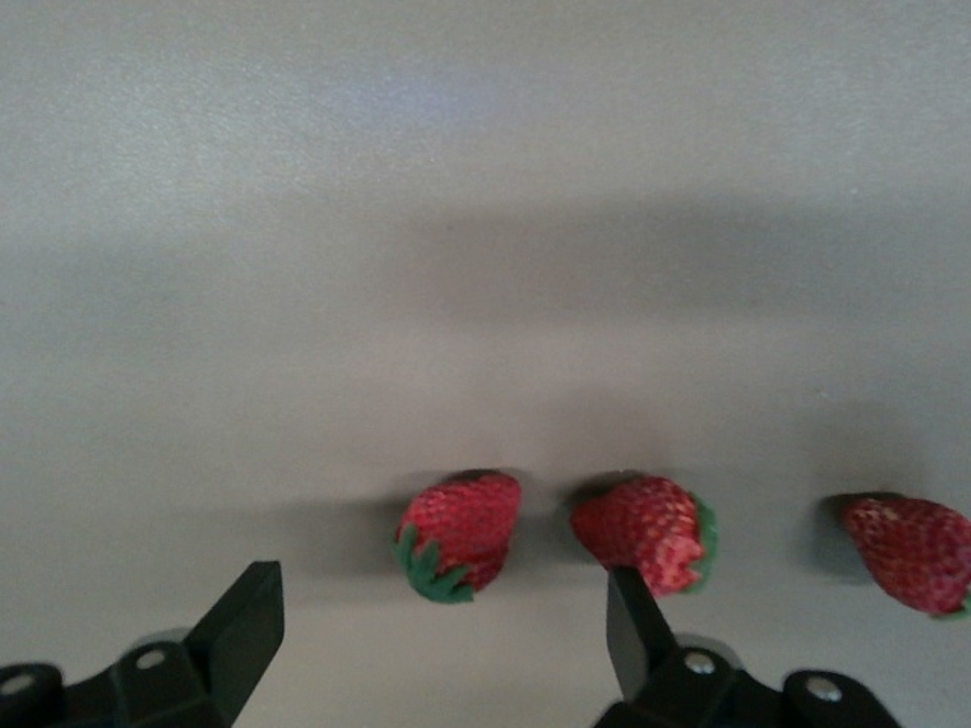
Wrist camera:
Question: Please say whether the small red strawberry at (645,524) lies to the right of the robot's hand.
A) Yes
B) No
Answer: A

